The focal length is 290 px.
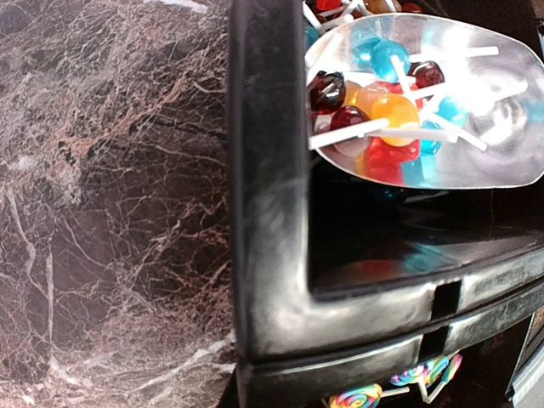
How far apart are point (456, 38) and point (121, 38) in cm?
12.7

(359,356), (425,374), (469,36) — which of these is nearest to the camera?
(359,356)

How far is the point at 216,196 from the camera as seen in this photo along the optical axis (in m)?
0.11

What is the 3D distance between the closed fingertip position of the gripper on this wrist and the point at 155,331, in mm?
54

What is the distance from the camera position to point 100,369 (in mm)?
109

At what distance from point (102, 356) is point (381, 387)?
144 mm

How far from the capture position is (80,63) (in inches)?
3.66

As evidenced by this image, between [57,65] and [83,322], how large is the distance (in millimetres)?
112

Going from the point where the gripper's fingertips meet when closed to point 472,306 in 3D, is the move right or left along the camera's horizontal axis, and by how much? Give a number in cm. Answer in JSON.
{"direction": "right", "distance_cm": 3.7}

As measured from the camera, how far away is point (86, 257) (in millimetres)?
103

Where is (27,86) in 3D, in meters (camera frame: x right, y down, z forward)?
(-0.101, -0.051, 0.089)

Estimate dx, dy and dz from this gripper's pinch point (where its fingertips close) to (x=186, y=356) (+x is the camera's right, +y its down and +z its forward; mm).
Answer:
(-38, 14, 24)

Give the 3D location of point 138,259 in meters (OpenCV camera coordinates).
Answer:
(-0.050, 0.022, 0.108)

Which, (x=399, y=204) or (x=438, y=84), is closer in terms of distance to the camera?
(x=438, y=84)

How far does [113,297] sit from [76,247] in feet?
0.09

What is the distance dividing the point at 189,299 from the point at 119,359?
0.160 ft

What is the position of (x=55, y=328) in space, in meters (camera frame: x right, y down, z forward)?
(-0.097, 0.057, 0.103)

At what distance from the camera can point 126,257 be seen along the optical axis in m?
0.11

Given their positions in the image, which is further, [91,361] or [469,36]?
[91,361]

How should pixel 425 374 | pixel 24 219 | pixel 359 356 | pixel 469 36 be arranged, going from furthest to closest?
pixel 425 374, pixel 24 219, pixel 469 36, pixel 359 356

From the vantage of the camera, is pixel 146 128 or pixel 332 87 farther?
pixel 146 128

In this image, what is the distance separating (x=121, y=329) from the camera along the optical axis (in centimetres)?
10.9

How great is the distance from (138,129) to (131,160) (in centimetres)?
1.2

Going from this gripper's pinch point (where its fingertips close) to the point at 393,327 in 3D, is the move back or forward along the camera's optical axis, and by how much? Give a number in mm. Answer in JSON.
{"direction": "back", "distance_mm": 53}

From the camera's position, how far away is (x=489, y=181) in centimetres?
8.5

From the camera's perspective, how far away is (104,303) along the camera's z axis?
0.350ft

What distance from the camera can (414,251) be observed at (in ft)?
0.18
